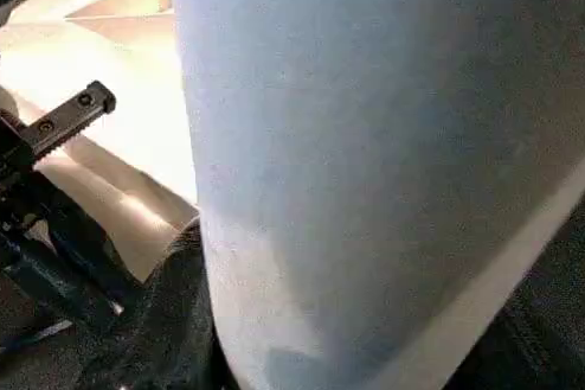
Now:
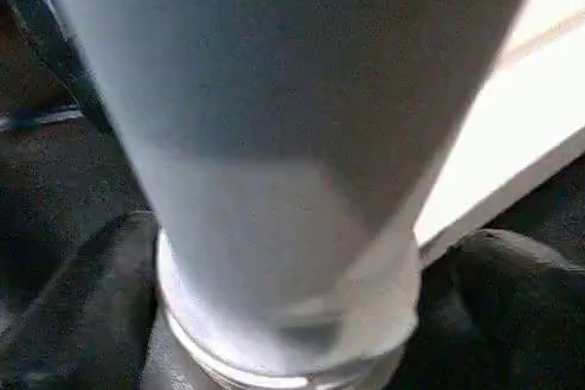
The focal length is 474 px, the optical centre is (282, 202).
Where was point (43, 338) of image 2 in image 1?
on the gripper
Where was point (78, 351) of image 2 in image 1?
on the gripper
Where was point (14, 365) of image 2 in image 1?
on the gripper
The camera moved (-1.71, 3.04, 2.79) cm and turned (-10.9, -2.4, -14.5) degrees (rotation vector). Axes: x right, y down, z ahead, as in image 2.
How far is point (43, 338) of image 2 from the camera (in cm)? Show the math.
In image 1: it moves with the camera, so can't triangulate
Depth ≈ 6.2 cm
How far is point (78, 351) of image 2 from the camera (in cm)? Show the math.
In image 1: it moves with the camera, so can't triangulate
Depth ≈ 6.1 cm
